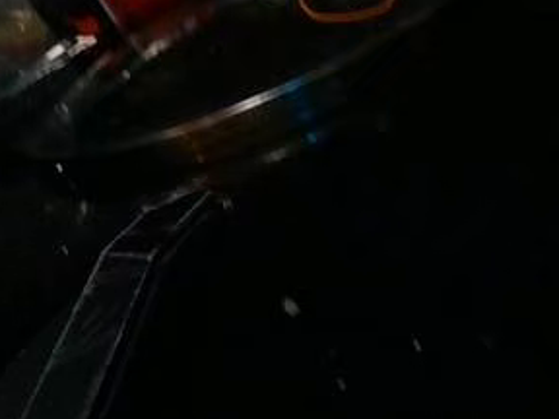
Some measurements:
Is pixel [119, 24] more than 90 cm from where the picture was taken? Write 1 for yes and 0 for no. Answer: 0
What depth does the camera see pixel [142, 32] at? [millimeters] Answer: 459
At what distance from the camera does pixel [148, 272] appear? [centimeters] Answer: 8.4
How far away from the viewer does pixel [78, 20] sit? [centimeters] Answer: 46.3
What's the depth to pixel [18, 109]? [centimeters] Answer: 47.1
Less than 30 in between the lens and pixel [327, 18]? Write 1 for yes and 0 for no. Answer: 1
